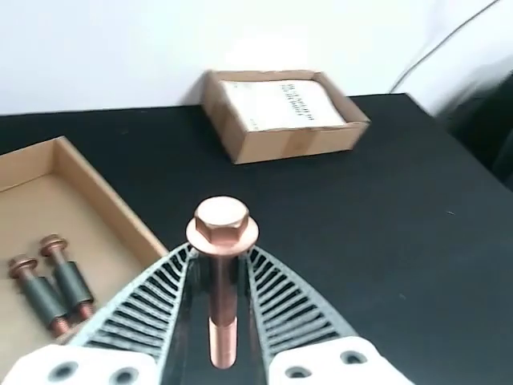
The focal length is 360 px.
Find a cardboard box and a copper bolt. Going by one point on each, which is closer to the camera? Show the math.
Cardboard box: at (246, 146), depth ≈ 44.8 cm
Copper bolt: at (221, 232), depth ≈ 11.1 cm
Depths: 11.1 < 44.8
Answer: copper bolt
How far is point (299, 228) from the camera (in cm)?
42.1
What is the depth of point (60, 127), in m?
0.42
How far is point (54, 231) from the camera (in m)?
0.35
